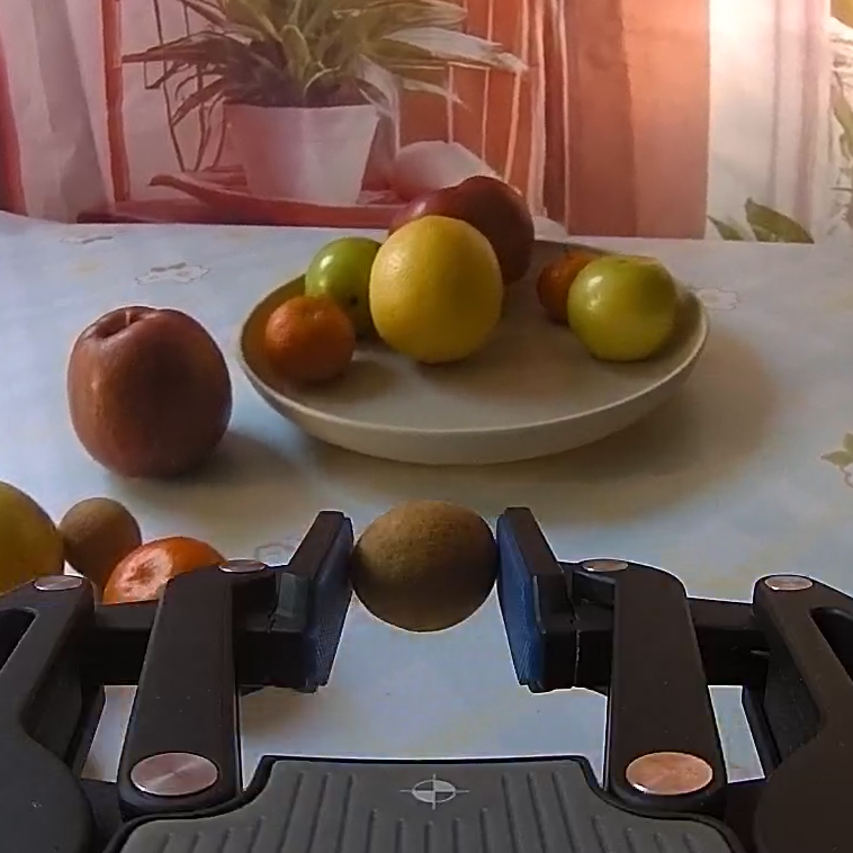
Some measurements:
> Looking at the picture, what's the actual width of the yellow lemon near <434, 278> in mm? A rough figure will do. Tell me briefly.
Around 54 millimeters, I'd say.
> Need the farther of the small brown kiwi near <421, 567> and the red apple near <146, 375> from the camera. Answer in a sentence.
The red apple is more distant.
> How far do you reckon the red apple near <146, 375> is from the beige plate near <528, 395> in mm? A rough figure will do. Answer in a sentence.
It comes to 146 millimeters.
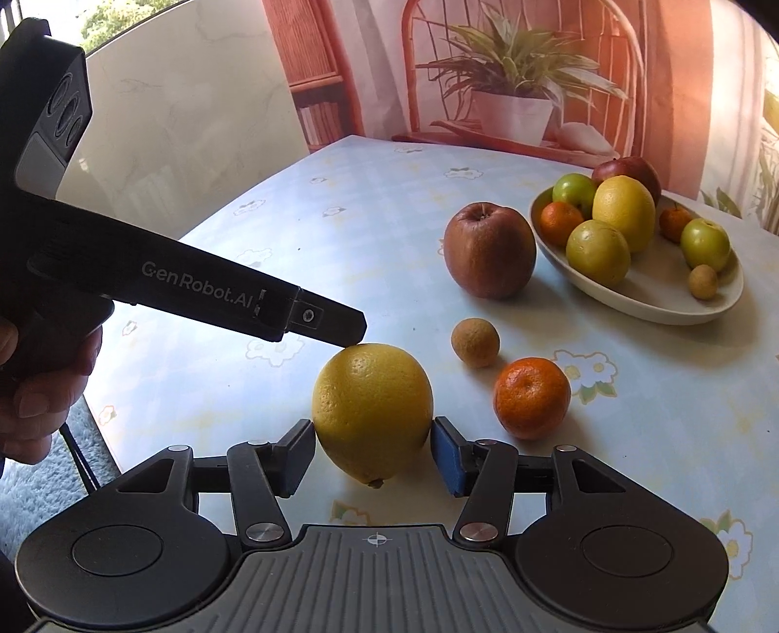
> Looking at the picture, what's the actual width of the small brownish-yellow fruit near <474, 337> in mm? A rough figure will do. Tell me briefly.
Around 26 millimeters, I'd say.
> Need the farther of the tangerine near <531, 394> and the brown apple near <488, 240> from the camera. Answer in a sentence.
The brown apple is more distant.
> How far do you reckon the small brownish-yellow fruit near <474, 337> is from the tangerine near <531, 394> in mm? A rough figure will do. Answer in a sentence.
It comes to 50 millimeters.
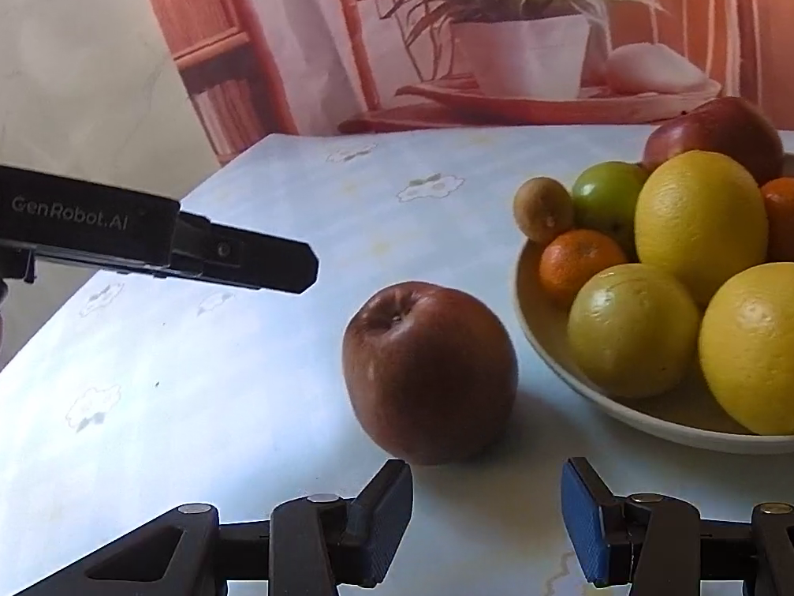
> Looking at the picture, what's the actual width of the brown apple near <426, 356> in mm? A rough figure will do. Tell me briefly.
Around 58 millimeters, I'd say.
> Need the farther of the round orange near <575, 256> and the brown apple near <426, 356> from the camera. Answer in a sentence.
The round orange is more distant.
> How far do you reckon the round orange near <575, 256> is from the brown apple near <426, 356> in mm? A rough figure will do. Answer in a sentence.
It comes to 85 millimeters.
